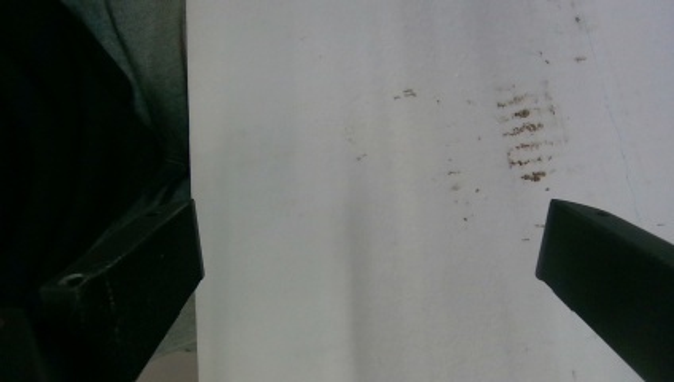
State how much farther from the camera pixel (506, 175) is than pixel (134, 288).
(1) 16.6 cm
(2) 33.6 cm
(3) 23.6 cm
(1)
State how much farther from the camera pixel (290, 279) is than pixel (593, 298).
(1) 23.7 cm
(2) 36.7 cm
(3) 15.3 cm
(3)
Tell me the distance from the viewpoint to pixel (420, 150).
(1) 24.1 cm
(2) 2.9 cm
(3) 5.9 cm
(4) 12.0 cm
(1)
Estimate how far from the lens pixel (442, 35) is.
(1) 25.5 cm
(2) 13.5 cm
(1)
Depth to pixel (592, 194), please.
(1) 40.2 cm
(2) 23.1 cm
(2)
Distance of pixel (592, 194) relative to pixel (290, 279)?
(1) 3.2 cm
(2) 21.1 cm
(3) 11.2 cm
(4) 6.0 cm
(2)
What is the direct line distance between pixel (134, 288) and pixel (420, 150)?
(1) 44.1 cm
(2) 20.4 cm
(3) 95.4 cm
(2)
How far off is pixel (442, 35) from pixel (506, 175)?
(1) 11.3 cm
(2) 22.6 cm
(1)
